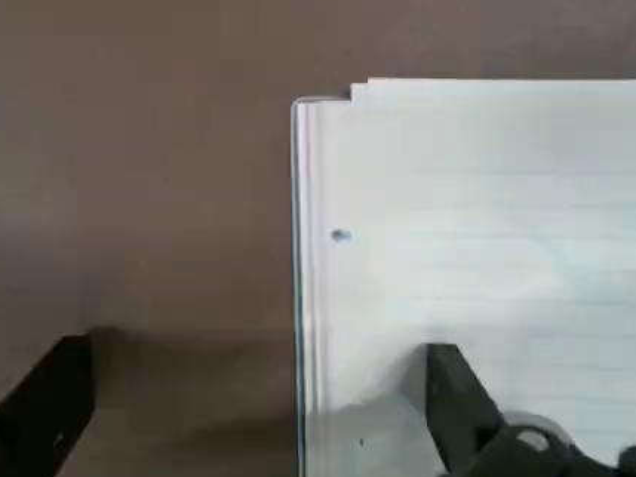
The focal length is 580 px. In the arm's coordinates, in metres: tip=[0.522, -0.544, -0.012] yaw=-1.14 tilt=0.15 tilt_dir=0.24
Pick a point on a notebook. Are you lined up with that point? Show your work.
Notebook: pixel (565, 228)
Spot straight below the gripper: (262, 348)
Offset right in the image ≈ 0.076 m
Offset up in the image ≈ 0.033 m
Image right, in the arm's axes = (cos(yaw), sin(yaw)) = (cos(-1.14), sin(-1.14)) = (0.418, -0.909)
Image up, in the arm's axes = (-sin(yaw), cos(yaw)) = (0.909, 0.418)
Move = offset right × image right + offset up × image up = 0.076 × (0.418, -0.909) + 0.033 × (0.909, 0.418) = (0.062, -0.055) m
Target = tip + move = (0.522, -0.544) + (0.062, -0.055) = (0.584, -0.599) m
Length of the move = √(0.062² + (-0.055)²) = 0.083 m
Lined up (within 0.02 m)? 0.083 ≥ 0.02, so no
